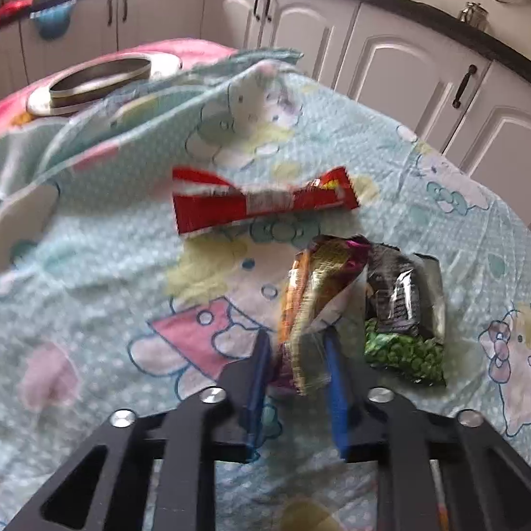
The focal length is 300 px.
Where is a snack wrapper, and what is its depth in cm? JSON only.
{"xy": [323, 272], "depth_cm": 11.8}
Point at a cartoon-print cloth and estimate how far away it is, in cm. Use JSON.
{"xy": [61, 303], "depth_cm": 10.5}
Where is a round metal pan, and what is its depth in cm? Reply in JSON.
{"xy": [90, 83], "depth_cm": 24.6}
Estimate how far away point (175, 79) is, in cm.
23.6
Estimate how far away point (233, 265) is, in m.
0.148
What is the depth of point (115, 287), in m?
0.120
